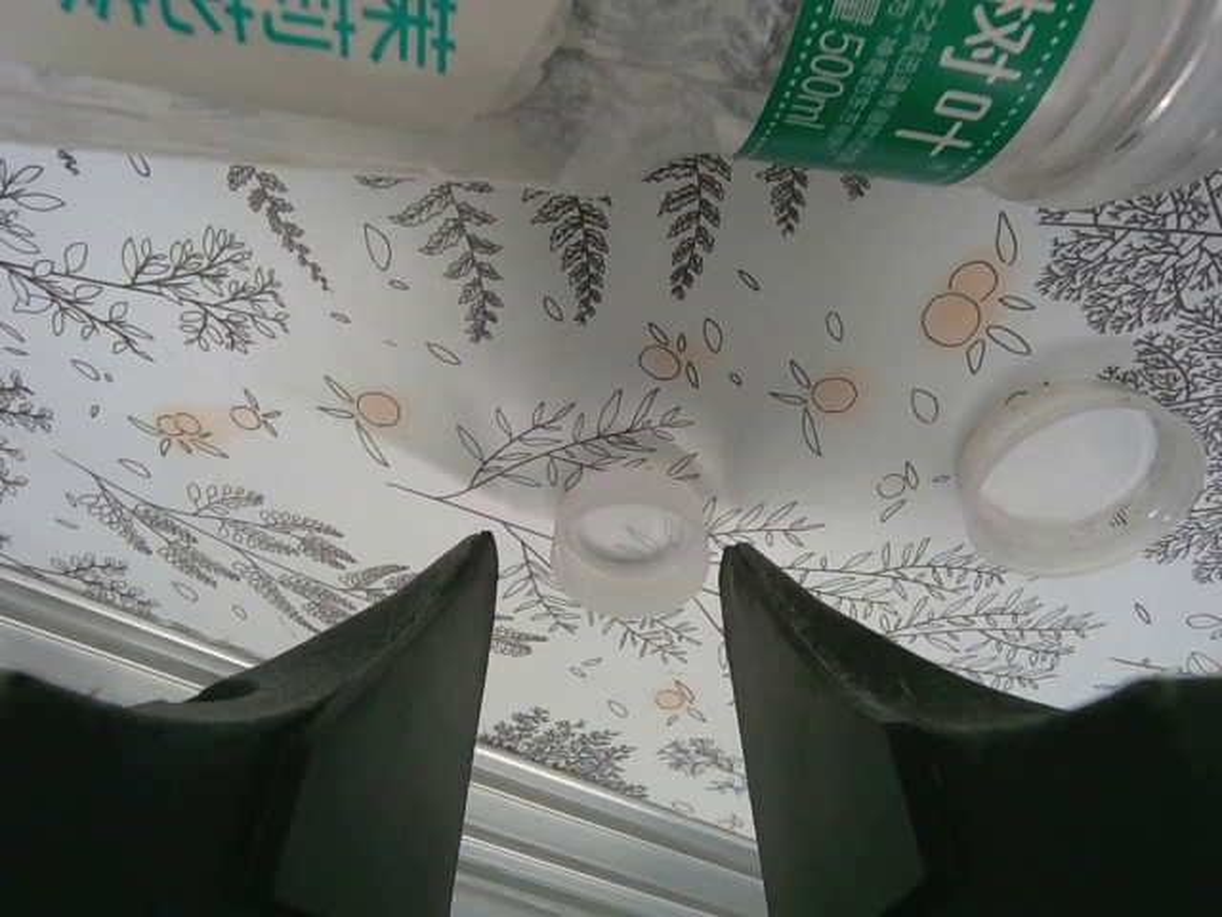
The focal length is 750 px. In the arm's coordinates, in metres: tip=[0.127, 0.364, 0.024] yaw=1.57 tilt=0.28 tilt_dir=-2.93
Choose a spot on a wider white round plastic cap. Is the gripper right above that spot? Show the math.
Wider white round plastic cap: at (1081, 474)
Where the gripper would land: (610, 508)
Error right in the image ~ 0.090 m
Error up in the image ~ 0.016 m
Image right, in the arm's axes = (cos(yaw), sin(yaw)) = (cos(1.57), sin(1.57)) = (0.001, 1.000)
Image up, in the arm's axes = (-sin(yaw), cos(yaw)) = (-1.000, 0.001)
Move = error right * image right + error up * image up = 0.090 * (0.001, 1.000) + 0.016 * (-1.000, 0.001) = (-0.016, 0.090) m
New position = tip + move = (0.127, 0.364) + (-0.016, 0.090) = (0.111, 0.454) m
Distance to move = sqrt((-0.016)**2 + 0.090**2) = 0.091 m
Lined up (within 0.02 m)? 0.091 >= 0.02, so no
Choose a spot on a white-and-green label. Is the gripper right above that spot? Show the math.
White-and-green label: at (917, 67)
Where the gripper would land: (610, 508)
Error right in the image ~ 0.032 m
Error up in the image ~ 0.090 m
Image right, in the arm's axes = (cos(yaw), sin(yaw)) = (cos(1.57), sin(1.57)) = (0.001, 1.000)
Image up, in the arm's axes = (-sin(yaw), cos(yaw)) = (-1.000, 0.001)
Move = error right * image right + error up * image up = 0.032 * (0.001, 1.000) + 0.090 * (-1.000, 0.001) = (-0.090, 0.032) m
New position = tip + move = (0.127, 0.364) + (-0.090, 0.032) = (0.037, 0.396) m
Distance to move = sqrt((-0.090)**2 + 0.032**2) = 0.096 m
Lined up (within 0.02 m)? 0.096 >= 0.02, so no
